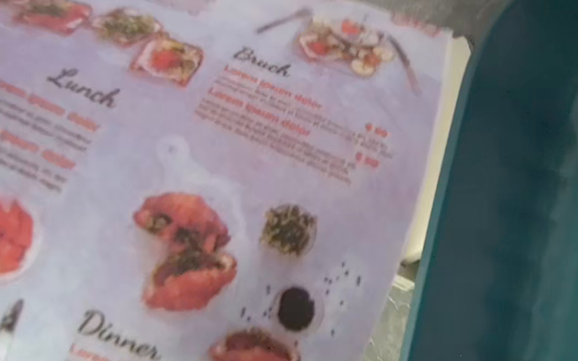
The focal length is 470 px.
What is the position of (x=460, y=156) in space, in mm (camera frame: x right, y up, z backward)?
(84, 12, -221)

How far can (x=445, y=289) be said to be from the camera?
0.216m

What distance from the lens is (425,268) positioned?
0.686ft

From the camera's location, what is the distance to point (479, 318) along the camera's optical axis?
22.1 cm

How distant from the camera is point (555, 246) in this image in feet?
0.750

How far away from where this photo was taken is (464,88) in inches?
8.79

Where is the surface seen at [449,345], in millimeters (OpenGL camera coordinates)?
(72, -68, -213)

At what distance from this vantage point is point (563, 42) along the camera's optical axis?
0.212m

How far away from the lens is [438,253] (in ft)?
0.712

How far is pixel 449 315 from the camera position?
0.706 feet

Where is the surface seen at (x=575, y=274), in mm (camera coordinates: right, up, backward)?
(138, -41, -220)

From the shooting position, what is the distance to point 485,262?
0.225m
